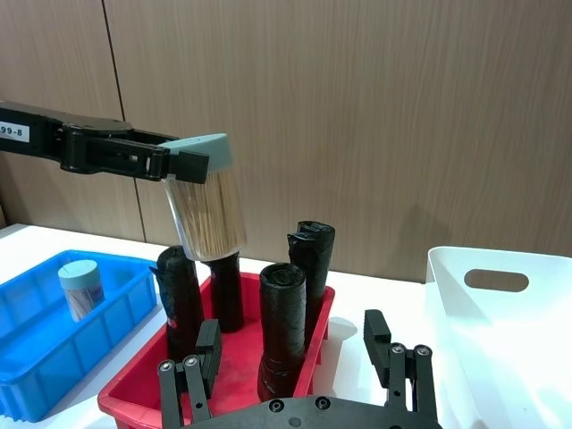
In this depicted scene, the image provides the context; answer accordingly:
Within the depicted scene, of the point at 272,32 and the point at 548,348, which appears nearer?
the point at 548,348

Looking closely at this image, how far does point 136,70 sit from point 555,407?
0.770 metres

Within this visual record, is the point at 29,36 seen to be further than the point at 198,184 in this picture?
Yes

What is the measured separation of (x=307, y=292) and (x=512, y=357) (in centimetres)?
27.5

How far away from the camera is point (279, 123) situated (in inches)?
22.92

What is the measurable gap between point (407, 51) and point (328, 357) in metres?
0.428

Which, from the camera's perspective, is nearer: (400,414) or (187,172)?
(400,414)

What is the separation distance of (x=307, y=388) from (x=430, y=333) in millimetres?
192

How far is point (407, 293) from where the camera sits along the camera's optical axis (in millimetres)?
578

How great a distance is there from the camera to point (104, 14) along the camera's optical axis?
0.606 meters

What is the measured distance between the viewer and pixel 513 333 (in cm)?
47.6

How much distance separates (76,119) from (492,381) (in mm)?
494

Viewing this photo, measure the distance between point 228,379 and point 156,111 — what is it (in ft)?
1.569

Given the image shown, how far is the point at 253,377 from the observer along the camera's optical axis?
41.6 centimetres

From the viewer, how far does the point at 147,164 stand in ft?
0.651

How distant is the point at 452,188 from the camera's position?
53.5cm

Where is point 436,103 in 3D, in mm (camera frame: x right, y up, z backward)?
(217, 160, -500)

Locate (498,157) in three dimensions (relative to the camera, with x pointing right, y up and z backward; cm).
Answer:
(30.6, 8.2, -50.1)

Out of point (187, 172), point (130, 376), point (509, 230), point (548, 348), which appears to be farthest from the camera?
point (509, 230)

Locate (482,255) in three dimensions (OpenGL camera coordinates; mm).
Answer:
(263, -54, -465)

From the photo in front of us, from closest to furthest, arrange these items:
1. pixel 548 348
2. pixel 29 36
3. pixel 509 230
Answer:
pixel 548 348 < pixel 509 230 < pixel 29 36

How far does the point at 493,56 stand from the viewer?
459 mm

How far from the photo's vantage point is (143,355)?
355 millimetres
